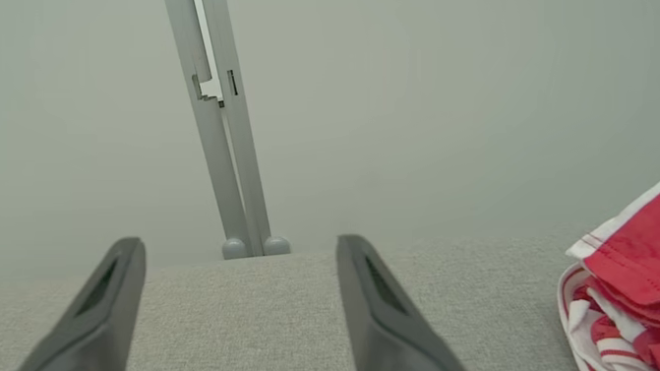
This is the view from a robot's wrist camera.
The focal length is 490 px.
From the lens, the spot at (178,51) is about 66.5 centimetres away.
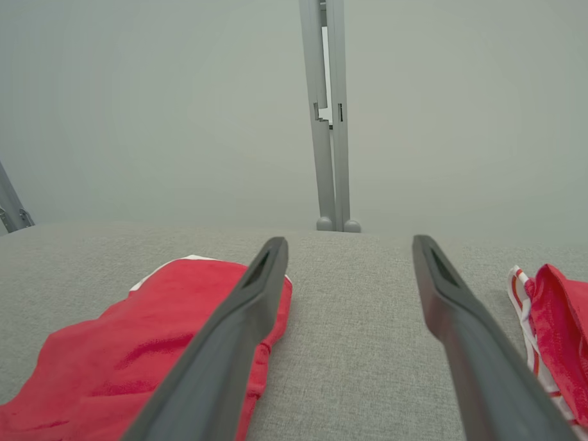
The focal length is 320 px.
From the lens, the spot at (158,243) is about 46.8 centimetres away.
